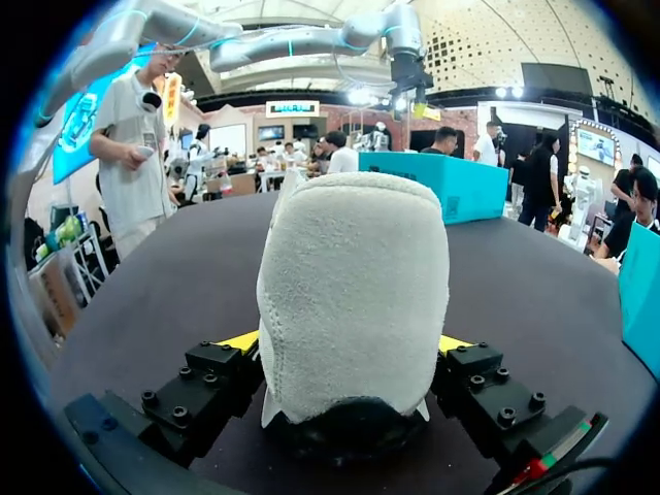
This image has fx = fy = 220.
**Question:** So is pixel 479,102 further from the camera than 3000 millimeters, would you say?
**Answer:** Yes.

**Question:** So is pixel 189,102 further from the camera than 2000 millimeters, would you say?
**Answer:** Yes.

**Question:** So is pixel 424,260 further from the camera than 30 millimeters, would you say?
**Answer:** Yes.

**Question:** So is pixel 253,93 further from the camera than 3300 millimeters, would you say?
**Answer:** Yes.

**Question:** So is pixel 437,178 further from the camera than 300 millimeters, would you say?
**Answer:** Yes.

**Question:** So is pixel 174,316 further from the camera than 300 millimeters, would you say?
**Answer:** No.

